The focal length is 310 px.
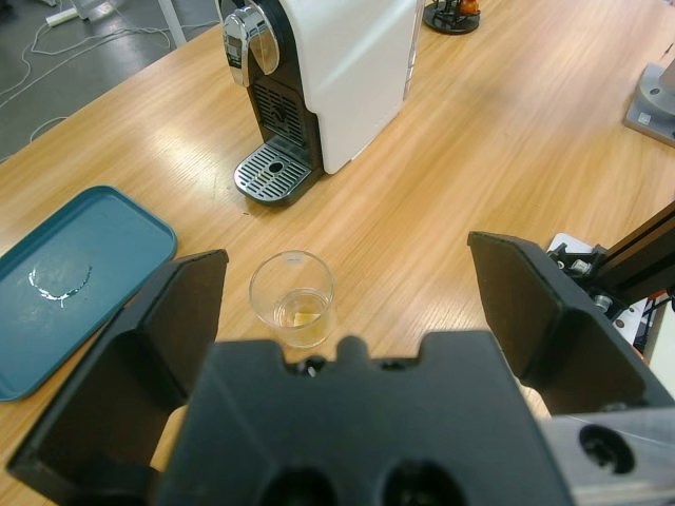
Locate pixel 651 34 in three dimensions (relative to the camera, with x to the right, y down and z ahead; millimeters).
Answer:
(606, -472, 576)

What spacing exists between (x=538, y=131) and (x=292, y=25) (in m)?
0.384

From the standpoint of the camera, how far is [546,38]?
56.2 centimetres

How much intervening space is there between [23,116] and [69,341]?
2188 millimetres

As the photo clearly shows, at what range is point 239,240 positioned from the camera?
0.380 m

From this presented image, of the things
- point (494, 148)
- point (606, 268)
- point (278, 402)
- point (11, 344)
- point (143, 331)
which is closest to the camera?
point (278, 402)

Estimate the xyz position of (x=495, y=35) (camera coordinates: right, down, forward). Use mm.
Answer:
(276, -436, 567)

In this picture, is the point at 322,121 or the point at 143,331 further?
the point at 322,121

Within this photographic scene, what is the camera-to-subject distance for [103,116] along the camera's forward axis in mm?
483

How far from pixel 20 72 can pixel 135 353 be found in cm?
293.8

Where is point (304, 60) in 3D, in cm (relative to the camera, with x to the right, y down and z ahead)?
(-3.5, -18.6, 27.3)

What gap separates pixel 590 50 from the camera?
1.788 feet

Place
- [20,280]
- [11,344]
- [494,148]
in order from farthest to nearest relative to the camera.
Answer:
[494,148]
[20,280]
[11,344]

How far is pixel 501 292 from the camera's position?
9.7cm

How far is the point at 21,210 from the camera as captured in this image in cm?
40.4

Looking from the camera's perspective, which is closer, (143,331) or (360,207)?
(143,331)

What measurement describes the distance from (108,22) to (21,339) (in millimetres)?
2760

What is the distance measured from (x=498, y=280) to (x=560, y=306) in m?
0.027

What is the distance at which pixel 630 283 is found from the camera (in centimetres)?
28.2

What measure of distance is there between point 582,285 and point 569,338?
11.51 inches

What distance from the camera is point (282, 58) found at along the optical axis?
276 millimetres

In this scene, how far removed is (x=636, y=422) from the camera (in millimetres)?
48

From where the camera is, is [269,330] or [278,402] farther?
[269,330]
